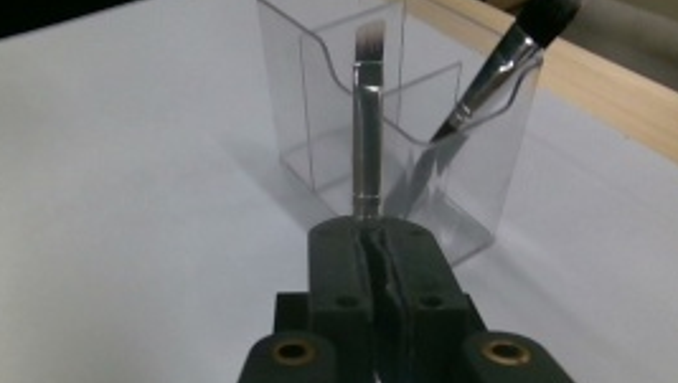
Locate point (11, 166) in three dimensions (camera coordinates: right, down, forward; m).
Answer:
(-0.206, -0.016, 0.339)

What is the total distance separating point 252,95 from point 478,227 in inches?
7.78

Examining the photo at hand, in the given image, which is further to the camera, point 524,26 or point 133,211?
point 133,211

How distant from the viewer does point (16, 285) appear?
10.52 inches

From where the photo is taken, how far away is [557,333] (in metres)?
0.239

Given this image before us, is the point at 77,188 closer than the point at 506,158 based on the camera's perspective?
No

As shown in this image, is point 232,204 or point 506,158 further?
point 232,204

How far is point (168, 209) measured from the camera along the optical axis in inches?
11.99

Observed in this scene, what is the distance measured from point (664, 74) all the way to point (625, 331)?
1.596 meters

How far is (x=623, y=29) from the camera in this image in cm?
145.3

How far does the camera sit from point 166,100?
1.274 ft

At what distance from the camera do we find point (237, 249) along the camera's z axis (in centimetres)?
28.1

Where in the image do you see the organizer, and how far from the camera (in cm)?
[311,92], 25.6 cm

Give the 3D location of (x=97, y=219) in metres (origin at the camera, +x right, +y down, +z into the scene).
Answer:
(-0.134, 0.016, 0.300)

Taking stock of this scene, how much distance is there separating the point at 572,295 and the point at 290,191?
154mm

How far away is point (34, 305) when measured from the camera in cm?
25.7

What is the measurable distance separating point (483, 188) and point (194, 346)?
144mm

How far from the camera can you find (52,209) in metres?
0.307
